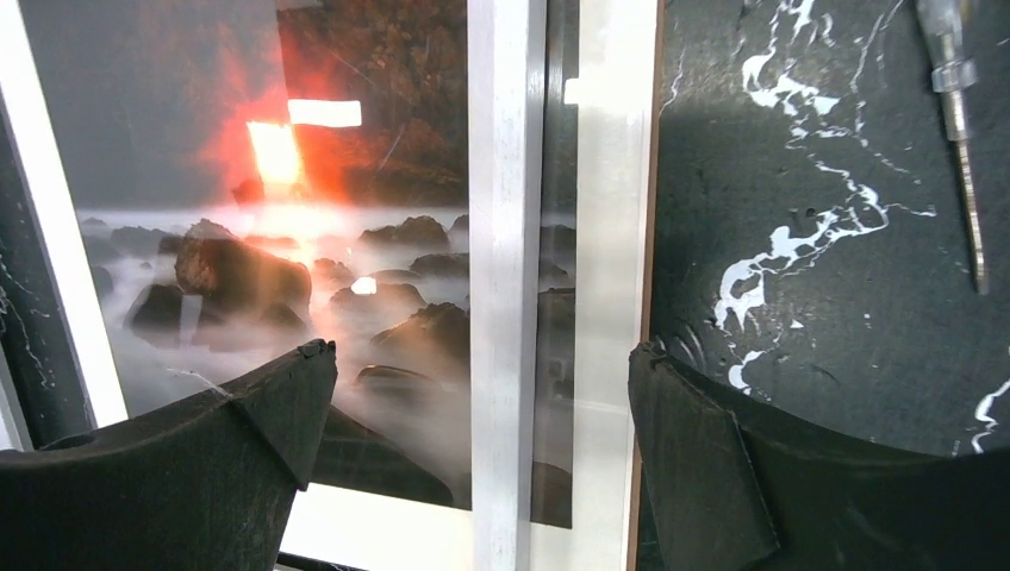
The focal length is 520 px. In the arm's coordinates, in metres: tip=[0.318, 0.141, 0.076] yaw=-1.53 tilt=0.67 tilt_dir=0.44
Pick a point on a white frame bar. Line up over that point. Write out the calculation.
White frame bar: at (506, 32)
Going straight down, the gripper lands at: (522, 305)
Gap right in the picture ~ -0.007 m
Gap up in the picture ~ 0.095 m
Picture right, in the arm's axes = (cos(yaw), sin(yaw)) = (cos(-1.53), sin(-1.53)) = (0.041, -0.999)
Picture up, in the arm's axes = (-sin(yaw), cos(yaw)) = (0.999, 0.041)
Move = gap right * picture right + gap up * picture up = -0.007 * (0.041, -0.999) + 0.095 * (0.999, 0.041) = (0.095, 0.011) m
Target = tip + move = (0.318, 0.141) + (0.095, 0.011) = (0.413, 0.152) m
Distance to move = sqrt(0.095**2 + 0.011**2) = 0.096 m
Lined up to begin with (within 0.02 m)? 0.096 >= 0.02, so no
